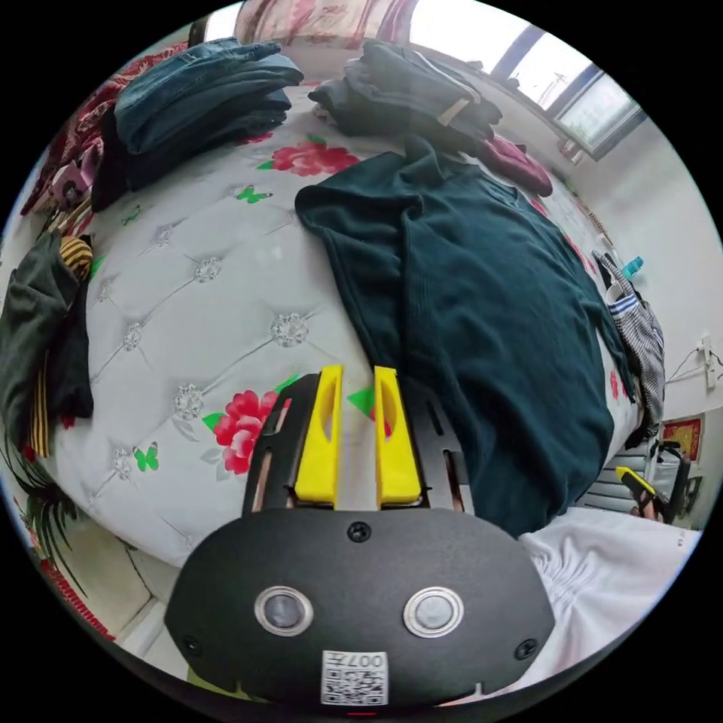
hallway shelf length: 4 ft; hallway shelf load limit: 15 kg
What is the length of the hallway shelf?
The hallway shelf is 4 ft long.
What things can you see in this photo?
There is a flower-patterned surface with piles of folded clothes, a dark green top spread out, a black gripper with yellow fingers, a window and a white wall.
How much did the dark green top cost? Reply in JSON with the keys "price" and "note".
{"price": null, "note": "The photo can't show what the top cost."}
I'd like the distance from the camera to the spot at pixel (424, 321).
190 mm
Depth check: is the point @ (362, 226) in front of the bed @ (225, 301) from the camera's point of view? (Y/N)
N
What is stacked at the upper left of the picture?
Folded blue jeans
